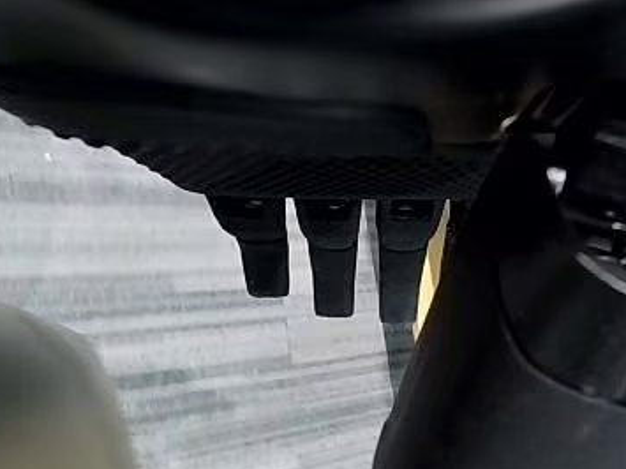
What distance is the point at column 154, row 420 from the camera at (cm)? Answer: 59.6
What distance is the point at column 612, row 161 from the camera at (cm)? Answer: 5.3
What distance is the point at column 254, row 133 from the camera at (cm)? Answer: 6.4
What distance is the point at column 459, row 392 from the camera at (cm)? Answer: 6.1
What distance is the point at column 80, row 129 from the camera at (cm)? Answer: 7.0
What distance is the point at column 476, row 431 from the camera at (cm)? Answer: 6.0
